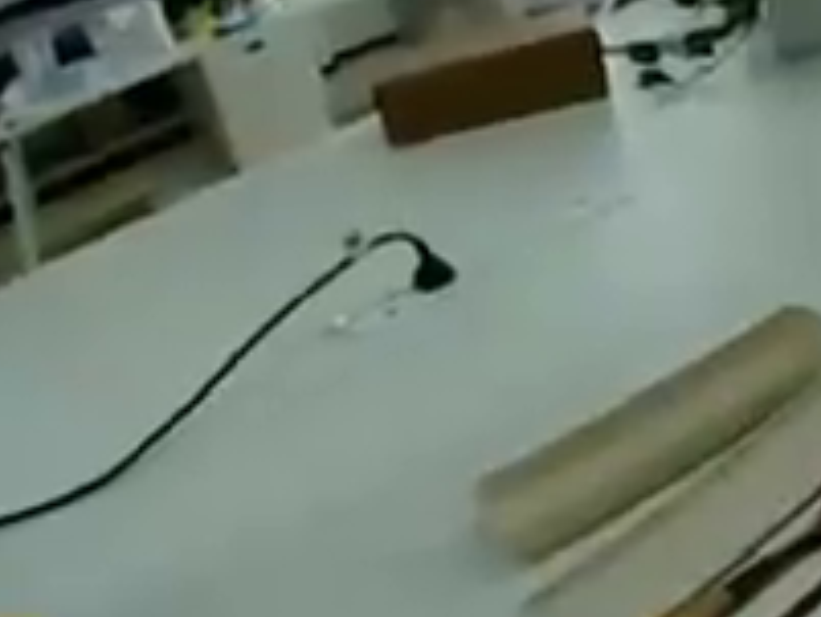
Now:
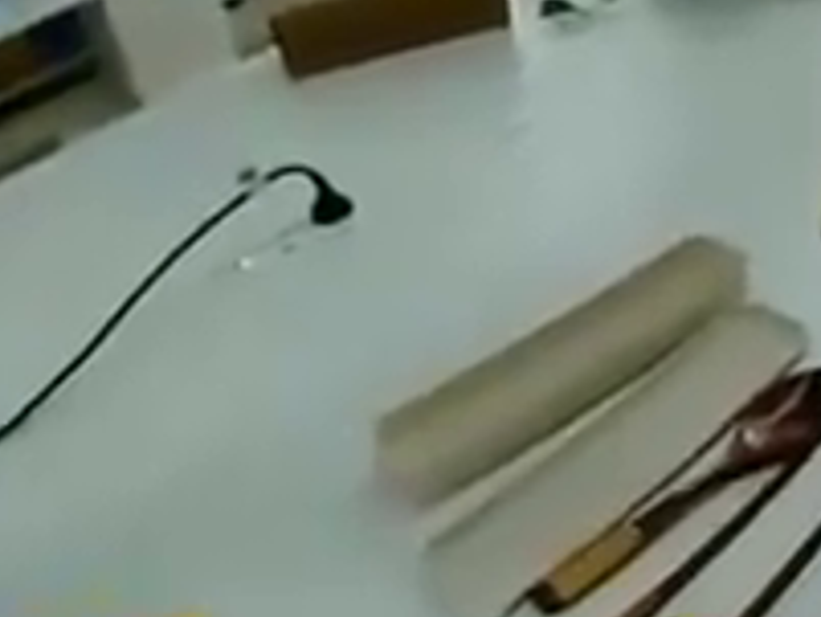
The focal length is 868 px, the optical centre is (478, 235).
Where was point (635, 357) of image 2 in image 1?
[731, 424]
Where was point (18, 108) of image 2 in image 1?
[114, 167]
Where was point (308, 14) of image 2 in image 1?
[408, 83]
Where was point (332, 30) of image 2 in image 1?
[432, 100]
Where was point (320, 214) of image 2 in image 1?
[423, 280]
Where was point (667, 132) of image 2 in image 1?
[764, 204]
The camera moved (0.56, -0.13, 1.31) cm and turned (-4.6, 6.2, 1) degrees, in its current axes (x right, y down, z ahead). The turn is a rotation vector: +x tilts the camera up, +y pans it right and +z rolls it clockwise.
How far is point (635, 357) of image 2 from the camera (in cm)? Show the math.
Match in image 1: (731, 424)
Lens distortion: too large to triangulate
Depth by eye: about 46.5 cm
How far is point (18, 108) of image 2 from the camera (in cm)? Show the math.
Match in image 1: (114, 167)
Lens distortion: too large to triangulate
Depth by eye: about 440.2 cm
